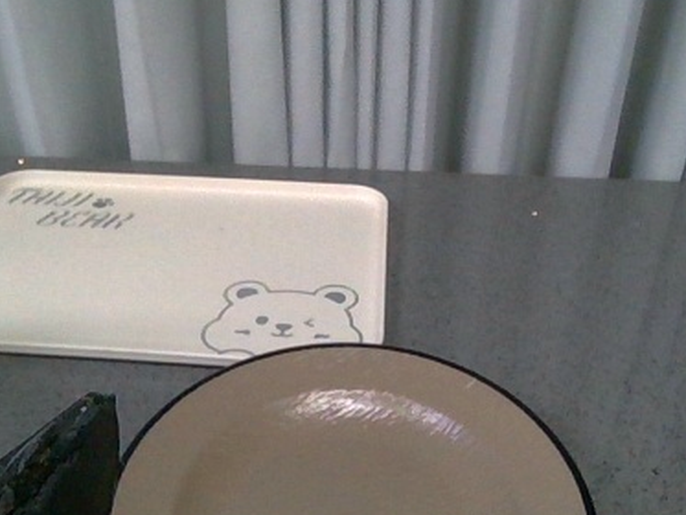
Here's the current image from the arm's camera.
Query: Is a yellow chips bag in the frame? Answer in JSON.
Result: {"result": false}
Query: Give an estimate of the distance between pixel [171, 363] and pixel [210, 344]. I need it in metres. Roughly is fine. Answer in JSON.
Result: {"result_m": 0.03}
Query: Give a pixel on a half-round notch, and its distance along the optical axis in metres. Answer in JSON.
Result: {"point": null, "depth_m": null}
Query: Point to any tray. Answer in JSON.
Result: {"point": [98, 273]}
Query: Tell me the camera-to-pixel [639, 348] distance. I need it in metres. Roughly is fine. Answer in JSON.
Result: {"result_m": 0.51}
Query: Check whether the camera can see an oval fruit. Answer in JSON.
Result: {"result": false}
